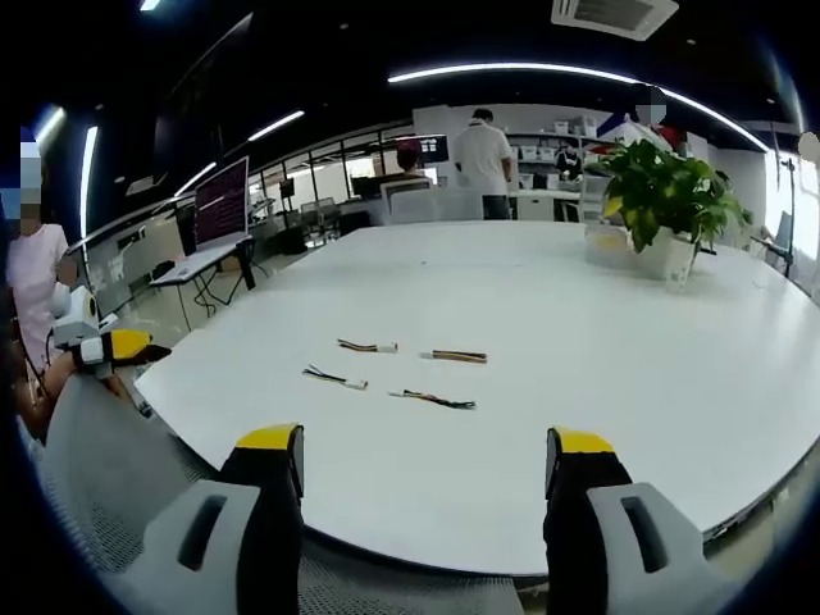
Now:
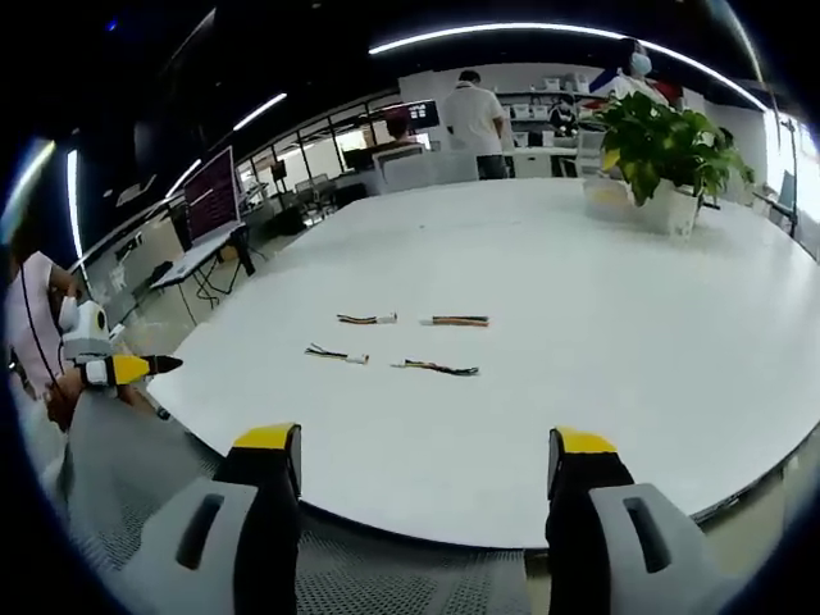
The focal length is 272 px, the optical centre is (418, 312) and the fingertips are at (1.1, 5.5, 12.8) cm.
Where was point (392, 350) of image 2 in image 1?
[391, 379]
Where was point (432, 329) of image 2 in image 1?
[431, 362]
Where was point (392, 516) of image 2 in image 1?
[385, 539]
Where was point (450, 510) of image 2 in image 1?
[442, 535]
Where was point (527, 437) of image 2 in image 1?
[520, 471]
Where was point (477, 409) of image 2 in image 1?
[472, 441]
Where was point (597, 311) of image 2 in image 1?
[592, 353]
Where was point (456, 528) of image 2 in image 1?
[448, 552]
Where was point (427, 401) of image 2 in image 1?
[424, 431]
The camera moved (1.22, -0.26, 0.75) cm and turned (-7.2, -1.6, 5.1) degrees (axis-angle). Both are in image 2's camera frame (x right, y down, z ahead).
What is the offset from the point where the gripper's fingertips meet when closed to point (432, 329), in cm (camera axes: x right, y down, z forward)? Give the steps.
In image 1: (431, 362)
Lens distortion: small
Corrected for the turn = (431, 362) rotated by (7.2, 1.6, -5.1) degrees = (441, 326)
Disparity in x = 441 − 432 = 9 px, too small to triangulate
Estimated depth ≈ 31.8 cm
Right of the camera = (x − centre x) × depth / focal length = (432 − 418) × 31.8 / 272 = 1.6 cm
Down from the camera = (y − centre y) × depth / focal length = (329 − 312) × 31.8 / 272 = 2.0 cm
From the fingertips = (right, down, depth) − fingertips = (1.6, 2.0, 31.8) − (1.1, 5.5, 12.8) = (0.5, -3.5, 19.0) cm
Would the fingertips close on that exact spot? no
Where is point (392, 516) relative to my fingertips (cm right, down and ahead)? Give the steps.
In image 1: (385, 539)
Lens distortion: too large to triangulate
Estimated depth ≈ 15.5 cm
Right of the camera ≈ -1.9 cm
Down from the camera ≈ 14.8 cm
From the fingertips = (right, down, depth) − fingertips = (-1.9, 14.8, 15.5) − (1.1, 5.5, 12.8) = (-3.0, 9.3, 2.7) cm
Would the fingertips close on that exact spot? no
